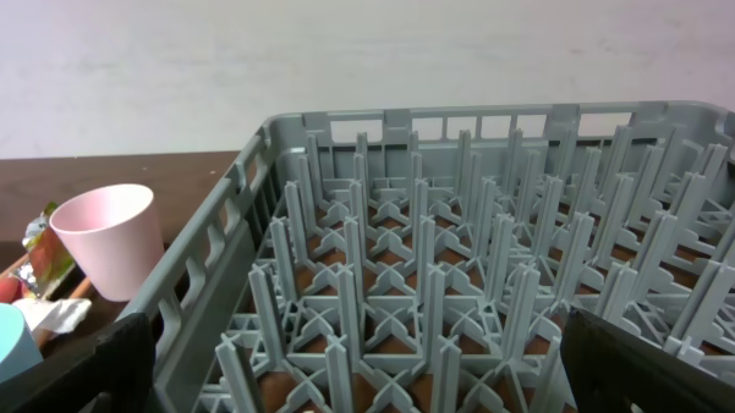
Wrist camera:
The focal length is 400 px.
As seen in the photo, which lies farther from the camera: the spot at pixel (256, 269) or the spot at pixel (698, 86)? Answer in a sentence.
=> Of the spot at pixel (256, 269) and the spot at pixel (698, 86), the one sitting further away is the spot at pixel (698, 86).
At what distance from the camera does the spot at pixel (619, 287) appear? Answer in a sentence.
=> The picture puts the spot at pixel (619, 287) at a depth of 230 mm.
Is the spot at pixel (648, 243) at less than 100 mm from the camera? Answer yes or no.
=> no
nearer the camera? the spot at pixel (110, 32) or the spot at pixel (406, 222)
Answer in a sentence.
=> Comparing the spot at pixel (110, 32) and the spot at pixel (406, 222), the smaller distance from the camera belongs to the spot at pixel (406, 222).
Measure the straight-line distance from the spot at pixel (406, 222) to the spot at pixel (619, 287). Answer in a sentence.
=> Measured point to point, the spot at pixel (406, 222) and the spot at pixel (619, 287) are 213 mm apart.
